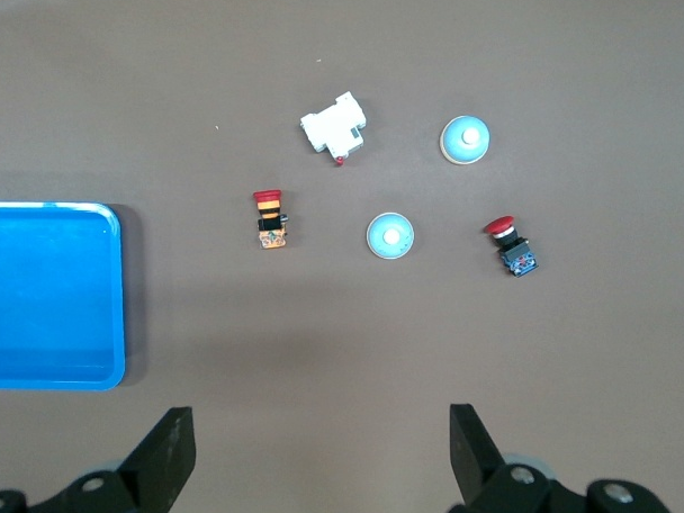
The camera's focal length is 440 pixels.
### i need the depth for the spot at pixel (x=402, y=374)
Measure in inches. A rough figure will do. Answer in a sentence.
Looking through the camera, the spot at pixel (x=402, y=374) is about 25 inches away.

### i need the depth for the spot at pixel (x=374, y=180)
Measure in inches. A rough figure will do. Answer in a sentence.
Looking through the camera, the spot at pixel (x=374, y=180) is about 24 inches away.

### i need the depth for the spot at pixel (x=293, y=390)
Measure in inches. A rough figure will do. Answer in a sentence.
Looking through the camera, the spot at pixel (x=293, y=390) is about 25 inches away.

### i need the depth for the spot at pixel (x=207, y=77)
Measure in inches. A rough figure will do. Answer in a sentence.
Looking through the camera, the spot at pixel (x=207, y=77) is about 24 inches away.

